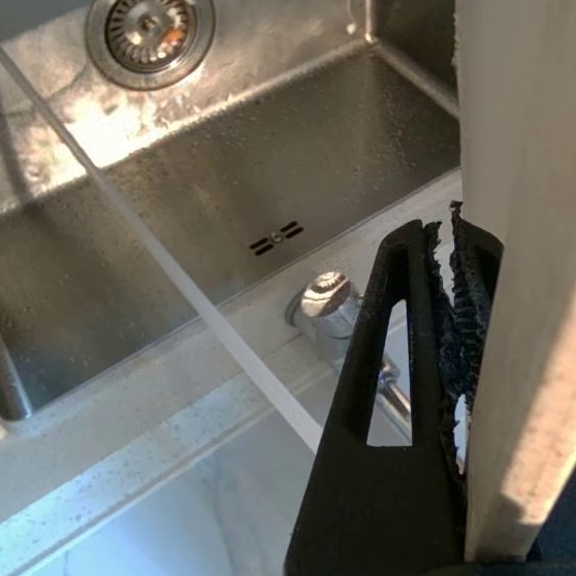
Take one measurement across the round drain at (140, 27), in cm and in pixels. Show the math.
True size ~ 11.3 cm
Opposite edges: (87, 27), (213, 27)
Apparent size = 213 - 87 = 126 px
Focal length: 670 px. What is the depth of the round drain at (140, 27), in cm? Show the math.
Distance = focal length * true size / apparent size = 670 * 11.3 / 126 = 60.1 cm
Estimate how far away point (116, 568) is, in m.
0.530
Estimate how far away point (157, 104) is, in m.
0.639
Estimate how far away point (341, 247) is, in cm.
60.1
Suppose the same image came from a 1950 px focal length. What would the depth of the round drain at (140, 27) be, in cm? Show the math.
Distance = focal length * true size / apparent size = 1950 * 11.3 / 126 = 174.9 cm
